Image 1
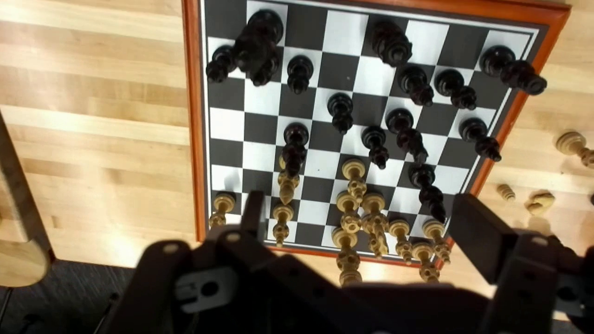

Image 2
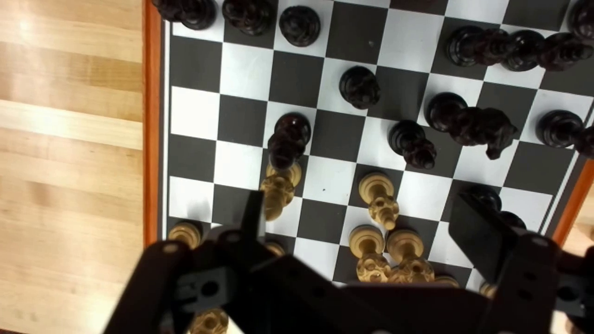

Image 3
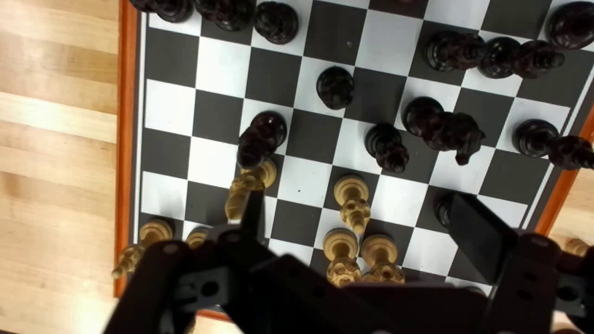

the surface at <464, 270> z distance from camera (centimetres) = 30
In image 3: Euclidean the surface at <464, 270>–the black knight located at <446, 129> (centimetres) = 16
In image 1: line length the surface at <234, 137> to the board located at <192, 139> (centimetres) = 5
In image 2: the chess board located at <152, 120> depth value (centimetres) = 30
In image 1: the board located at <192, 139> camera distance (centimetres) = 42
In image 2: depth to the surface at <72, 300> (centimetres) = 38
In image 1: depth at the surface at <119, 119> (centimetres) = 43
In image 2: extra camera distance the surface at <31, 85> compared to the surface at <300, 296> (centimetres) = 22
